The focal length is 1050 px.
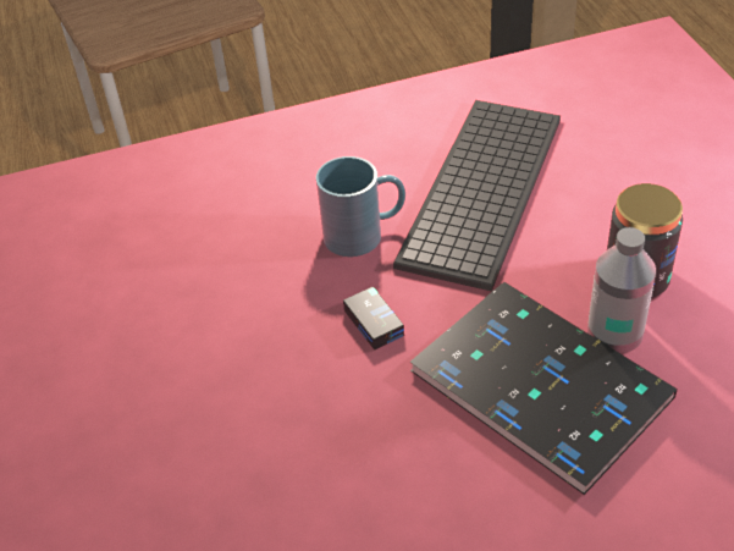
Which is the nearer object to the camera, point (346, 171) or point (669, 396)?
point (669, 396)

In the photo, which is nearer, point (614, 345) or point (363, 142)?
point (614, 345)

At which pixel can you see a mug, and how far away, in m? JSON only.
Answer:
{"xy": [357, 211], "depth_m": 1.305}

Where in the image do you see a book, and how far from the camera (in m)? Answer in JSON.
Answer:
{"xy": [544, 385], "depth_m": 1.175}

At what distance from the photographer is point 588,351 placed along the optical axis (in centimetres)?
120.5

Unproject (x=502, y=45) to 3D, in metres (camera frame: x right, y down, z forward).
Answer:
(0.356, -0.603, 2.751)

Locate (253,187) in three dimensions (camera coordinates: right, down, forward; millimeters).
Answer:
(-156, -121, 1465)

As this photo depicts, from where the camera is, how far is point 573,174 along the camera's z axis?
144.6 cm

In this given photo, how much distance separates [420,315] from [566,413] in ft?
0.748

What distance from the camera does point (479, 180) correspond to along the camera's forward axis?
4.671ft

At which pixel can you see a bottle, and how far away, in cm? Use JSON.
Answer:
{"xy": [622, 292], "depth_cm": 114.8}

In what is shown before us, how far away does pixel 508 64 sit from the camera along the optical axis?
1635 millimetres

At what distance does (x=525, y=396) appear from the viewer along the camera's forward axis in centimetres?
116.6

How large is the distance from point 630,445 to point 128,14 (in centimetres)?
187.5

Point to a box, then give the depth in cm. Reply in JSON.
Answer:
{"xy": [374, 318], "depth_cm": 125.4}

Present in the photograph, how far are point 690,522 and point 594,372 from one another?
201mm

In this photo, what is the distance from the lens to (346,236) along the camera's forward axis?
1.333m

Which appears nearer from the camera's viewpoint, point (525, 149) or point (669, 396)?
point (669, 396)

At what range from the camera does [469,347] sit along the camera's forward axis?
122.0 cm

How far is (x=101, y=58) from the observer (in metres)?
2.456

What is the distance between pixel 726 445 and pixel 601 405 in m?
0.139
